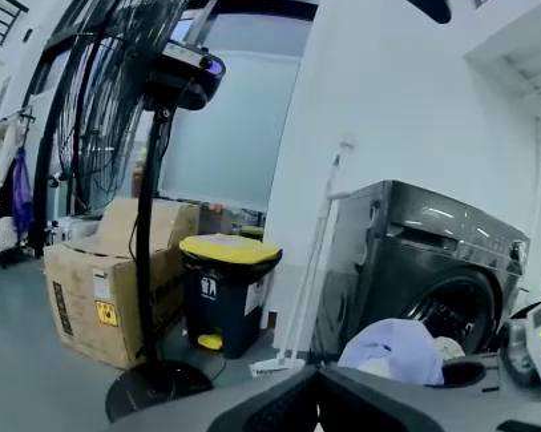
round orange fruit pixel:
Can't see any round orange fruit
the yellow-lidded bin distance from lens:
82.8cm
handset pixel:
Handset not found
estimated depth of the point at <192, 97>:
51.9cm
